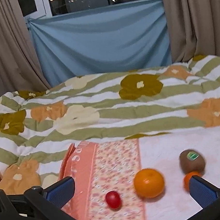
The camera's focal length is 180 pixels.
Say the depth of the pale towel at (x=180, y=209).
29.9 cm
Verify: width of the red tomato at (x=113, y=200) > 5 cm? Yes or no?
no
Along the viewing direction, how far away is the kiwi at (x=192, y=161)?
33.5 cm
